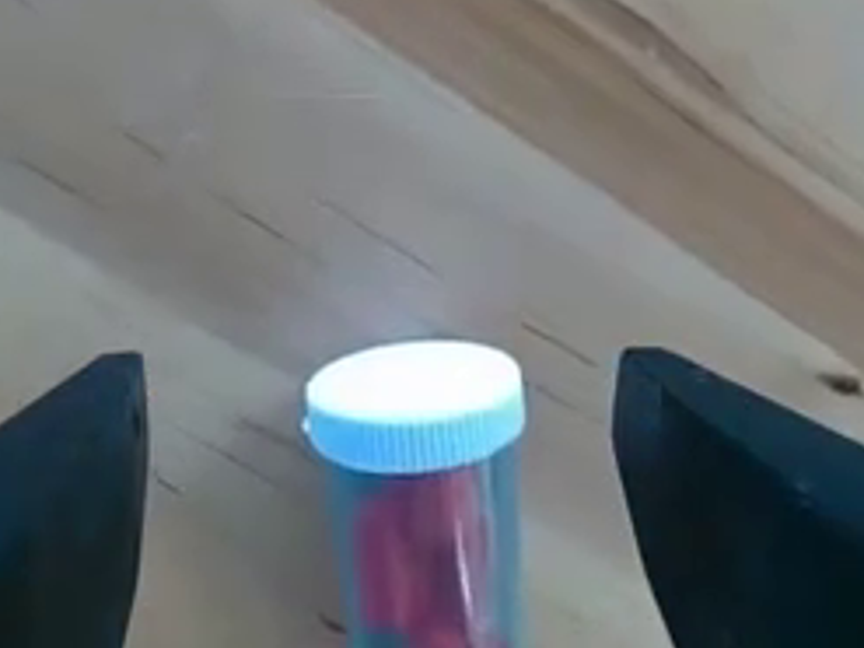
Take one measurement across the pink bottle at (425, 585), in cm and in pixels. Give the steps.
True size ≈ 2.1 cm
Opposite edges: (341, 588), (520, 583)
Apparent size = √((520 - 341)² + (588 - 583)²) = 179 px
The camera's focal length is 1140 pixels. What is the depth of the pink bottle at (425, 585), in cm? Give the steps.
Depth = focal length × true size / apparent size = 1140 × 2.1 / 179 = 13.4 cm
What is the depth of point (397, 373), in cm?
14.1
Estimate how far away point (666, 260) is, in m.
0.158
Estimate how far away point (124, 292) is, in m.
0.148
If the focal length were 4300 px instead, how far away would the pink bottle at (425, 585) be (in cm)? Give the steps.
Depth = focal length × true size / apparent size = 4300 × 2.1 / 179 = 50.4 cm
